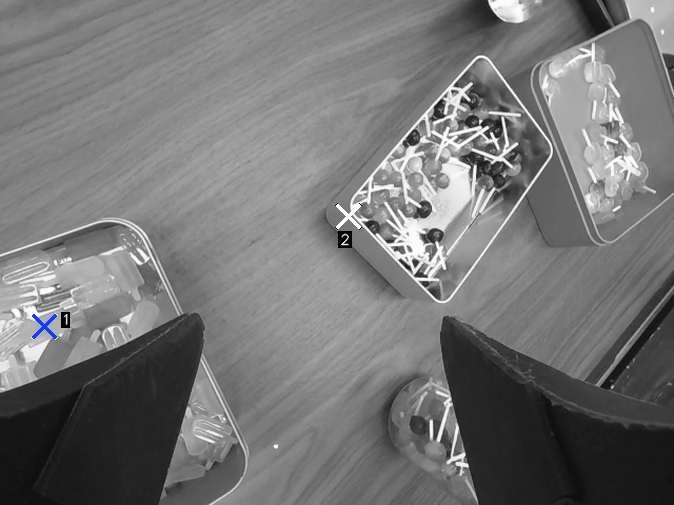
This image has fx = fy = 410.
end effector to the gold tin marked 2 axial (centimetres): 14.4
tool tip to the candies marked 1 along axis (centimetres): 5.9
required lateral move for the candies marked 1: left
